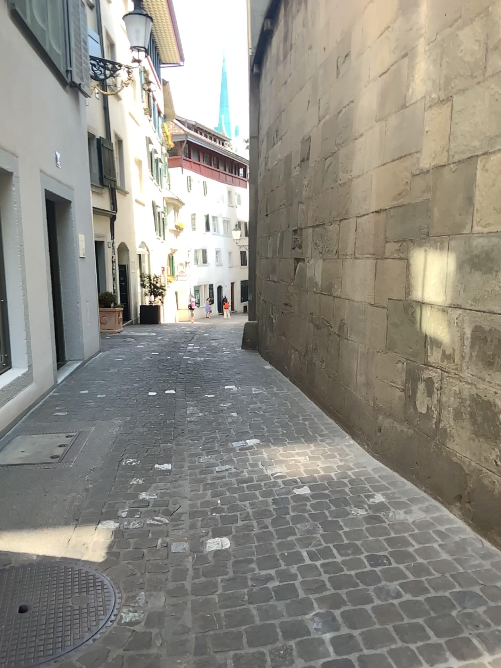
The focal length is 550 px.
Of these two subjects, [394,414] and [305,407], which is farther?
[305,407]

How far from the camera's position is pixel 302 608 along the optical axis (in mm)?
2100

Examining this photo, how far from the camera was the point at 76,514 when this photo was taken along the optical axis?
2934 millimetres

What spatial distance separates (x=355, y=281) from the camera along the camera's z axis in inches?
155

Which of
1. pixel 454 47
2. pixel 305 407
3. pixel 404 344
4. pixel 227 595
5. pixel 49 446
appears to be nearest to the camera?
pixel 227 595

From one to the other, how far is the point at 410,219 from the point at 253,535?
1.90m

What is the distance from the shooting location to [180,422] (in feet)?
15.1

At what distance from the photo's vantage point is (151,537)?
106 inches

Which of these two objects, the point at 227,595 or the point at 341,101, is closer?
the point at 227,595

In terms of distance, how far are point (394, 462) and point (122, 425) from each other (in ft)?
7.35

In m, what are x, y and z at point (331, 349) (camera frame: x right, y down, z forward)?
(0.65, 0.14, 4.53)

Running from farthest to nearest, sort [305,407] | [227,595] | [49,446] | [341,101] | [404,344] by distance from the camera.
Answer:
[305,407], [341,101], [49,446], [404,344], [227,595]

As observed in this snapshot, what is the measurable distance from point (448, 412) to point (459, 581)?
0.85 meters

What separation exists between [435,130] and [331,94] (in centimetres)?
202

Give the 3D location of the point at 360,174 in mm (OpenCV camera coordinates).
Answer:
(753, -1091, 3842)

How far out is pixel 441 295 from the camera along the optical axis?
9.27 ft

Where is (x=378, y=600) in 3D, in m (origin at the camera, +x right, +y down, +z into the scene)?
(0.49, 1.03, 2.12)

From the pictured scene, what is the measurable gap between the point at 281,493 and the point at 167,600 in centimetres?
105

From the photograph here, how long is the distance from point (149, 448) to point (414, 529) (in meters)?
2.01

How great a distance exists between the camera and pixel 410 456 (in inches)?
125

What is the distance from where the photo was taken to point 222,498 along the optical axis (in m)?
3.10

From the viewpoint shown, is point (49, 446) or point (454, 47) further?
point (49, 446)

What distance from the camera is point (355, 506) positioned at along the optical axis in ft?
9.48
